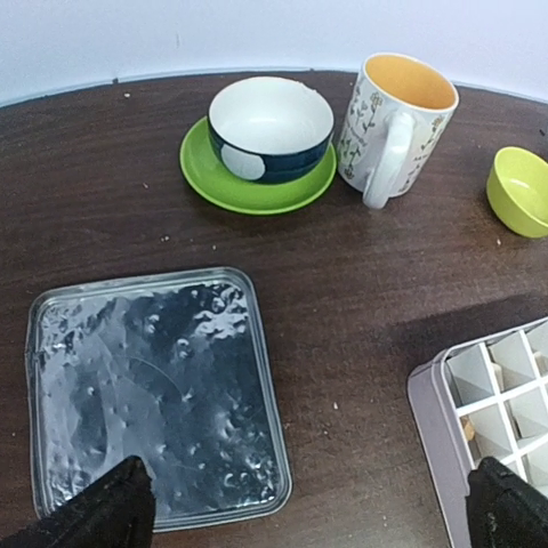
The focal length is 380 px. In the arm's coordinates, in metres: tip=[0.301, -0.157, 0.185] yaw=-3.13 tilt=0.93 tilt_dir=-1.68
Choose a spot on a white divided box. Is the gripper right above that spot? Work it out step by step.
White divided box: at (533, 399)
Where the gripper would land: (270, 479)
Gap right in the picture ≈ 0.202 m
Gap up in the picture ≈ 0.049 m
Picture right, in the arm's axes = (cos(yaw), sin(yaw)) = (cos(-3.13), sin(-3.13)) = (-1.000, -0.012)
Picture up, in the arm's axes = (-sin(yaw), cos(yaw)) = (0.012, -1.000)
Move = gap right × picture right + gap up × picture up = 0.202 × (-1.000, -0.012) + 0.049 × (0.012, -1.000) = (-0.201, -0.051) m
Target = tip + move = (0.301, -0.157) + (-0.201, -0.051) = (0.100, -0.208) m
Length of the move = √((-0.201)² + (-0.051)²) = 0.207 m
Lined up (within 0.02 m)? 0.207 ≥ 0.02, so no
